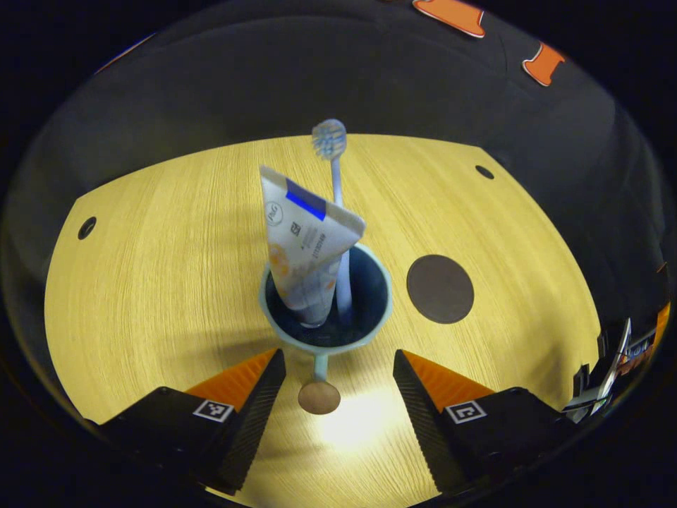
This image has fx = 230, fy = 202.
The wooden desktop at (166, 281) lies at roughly 0.223 metres from the camera.
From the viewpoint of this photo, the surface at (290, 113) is 0.368 metres away.
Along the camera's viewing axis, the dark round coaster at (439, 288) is 0.262 metres out.
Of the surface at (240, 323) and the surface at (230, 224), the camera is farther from the surface at (230, 224).
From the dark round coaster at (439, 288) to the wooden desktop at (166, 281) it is 0.348 metres.
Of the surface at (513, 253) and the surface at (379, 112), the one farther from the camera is the surface at (379, 112).
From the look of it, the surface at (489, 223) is 0.362 metres from the camera.
